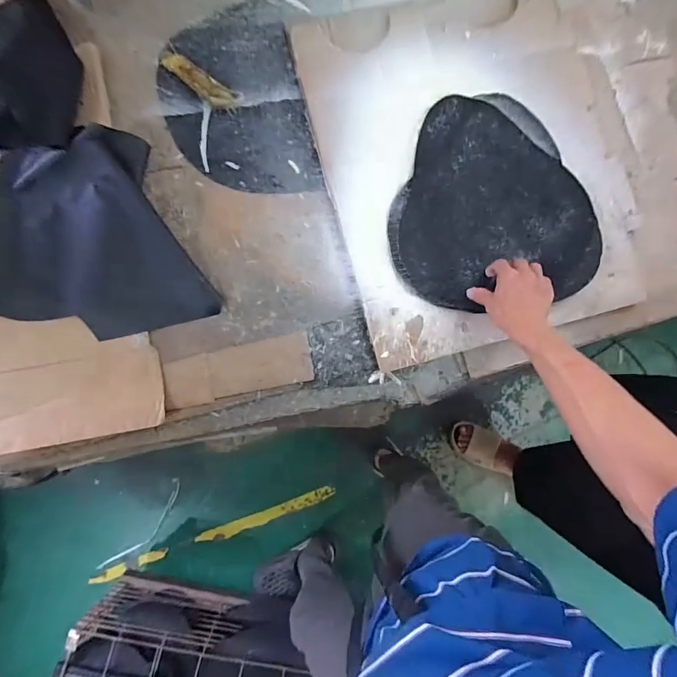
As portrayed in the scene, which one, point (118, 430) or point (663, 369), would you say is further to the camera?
point (663, 369)

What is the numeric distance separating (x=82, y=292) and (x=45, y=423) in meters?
0.199

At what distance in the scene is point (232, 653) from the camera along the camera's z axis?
3.077ft

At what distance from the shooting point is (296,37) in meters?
0.680

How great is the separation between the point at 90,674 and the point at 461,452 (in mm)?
1160

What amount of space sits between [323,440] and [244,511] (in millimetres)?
349

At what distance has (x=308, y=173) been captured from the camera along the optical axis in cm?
66.9

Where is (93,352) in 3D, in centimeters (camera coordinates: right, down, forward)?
(-37.1, 2.1, 58.7)

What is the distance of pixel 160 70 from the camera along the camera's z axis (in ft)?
2.164

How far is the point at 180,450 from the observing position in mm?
1300

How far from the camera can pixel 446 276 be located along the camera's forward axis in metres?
0.645

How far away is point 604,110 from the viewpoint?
2.424ft

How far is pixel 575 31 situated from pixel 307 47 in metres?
0.513

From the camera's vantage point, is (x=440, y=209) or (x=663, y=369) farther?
(x=663, y=369)

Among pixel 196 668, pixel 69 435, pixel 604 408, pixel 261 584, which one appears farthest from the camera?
pixel 261 584

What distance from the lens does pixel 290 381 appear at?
0.628 metres

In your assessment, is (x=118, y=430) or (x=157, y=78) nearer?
(x=118, y=430)

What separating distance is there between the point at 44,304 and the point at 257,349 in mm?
316

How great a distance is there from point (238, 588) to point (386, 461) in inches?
24.40

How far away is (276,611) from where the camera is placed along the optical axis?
1.068 meters

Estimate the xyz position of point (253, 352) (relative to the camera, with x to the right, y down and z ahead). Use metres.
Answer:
(-0.137, 0.022, 0.628)

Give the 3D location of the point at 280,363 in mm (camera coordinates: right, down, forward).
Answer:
(-94, 41, 633)

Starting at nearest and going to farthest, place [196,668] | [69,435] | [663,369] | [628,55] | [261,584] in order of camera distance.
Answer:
[69,435]
[628,55]
[196,668]
[261,584]
[663,369]
